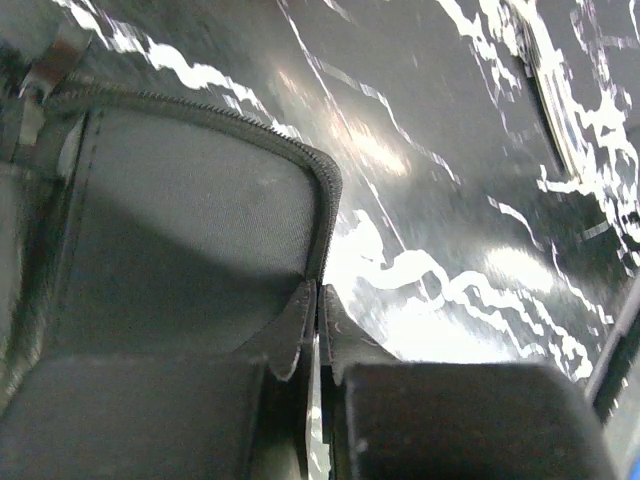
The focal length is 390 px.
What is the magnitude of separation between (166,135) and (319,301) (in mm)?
73

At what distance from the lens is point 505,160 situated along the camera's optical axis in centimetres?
20.5

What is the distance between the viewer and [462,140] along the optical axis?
0.627 ft

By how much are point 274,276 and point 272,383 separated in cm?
10.8

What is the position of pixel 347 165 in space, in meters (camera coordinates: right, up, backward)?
(0.011, 0.033, -0.166)

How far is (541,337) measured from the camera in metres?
0.23

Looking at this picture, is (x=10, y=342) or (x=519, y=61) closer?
(x=10, y=342)

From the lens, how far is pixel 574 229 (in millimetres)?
236

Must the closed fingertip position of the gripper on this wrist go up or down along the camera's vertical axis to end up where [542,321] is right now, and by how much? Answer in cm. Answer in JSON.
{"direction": "down", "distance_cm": 2.8}

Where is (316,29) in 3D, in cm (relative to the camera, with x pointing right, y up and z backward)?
(-0.2, 8.5, -15.3)

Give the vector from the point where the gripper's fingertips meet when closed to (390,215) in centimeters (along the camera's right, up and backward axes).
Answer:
(3.3, 3.2, -2.9)

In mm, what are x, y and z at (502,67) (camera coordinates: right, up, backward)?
(92, 90, -196)

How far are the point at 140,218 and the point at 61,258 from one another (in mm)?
26

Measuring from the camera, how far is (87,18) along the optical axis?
0.400ft

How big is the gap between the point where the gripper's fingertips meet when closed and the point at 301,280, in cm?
0.8

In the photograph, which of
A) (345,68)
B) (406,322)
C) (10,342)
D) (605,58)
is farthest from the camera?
(605,58)

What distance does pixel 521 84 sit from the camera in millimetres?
203

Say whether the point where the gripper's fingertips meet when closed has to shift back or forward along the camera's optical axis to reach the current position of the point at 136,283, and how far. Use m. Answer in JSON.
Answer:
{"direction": "back", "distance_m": 0.019}

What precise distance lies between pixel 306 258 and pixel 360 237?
3.4 centimetres

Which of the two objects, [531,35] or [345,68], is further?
[531,35]

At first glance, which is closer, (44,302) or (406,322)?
(44,302)

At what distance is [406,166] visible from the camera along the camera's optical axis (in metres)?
0.18

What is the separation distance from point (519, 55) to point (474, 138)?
5.3 centimetres

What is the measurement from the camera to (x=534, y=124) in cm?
21.1

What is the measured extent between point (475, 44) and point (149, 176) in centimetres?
16.3

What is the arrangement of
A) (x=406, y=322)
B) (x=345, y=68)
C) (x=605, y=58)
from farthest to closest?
(x=605, y=58) → (x=406, y=322) → (x=345, y=68)

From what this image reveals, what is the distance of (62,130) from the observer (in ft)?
0.39
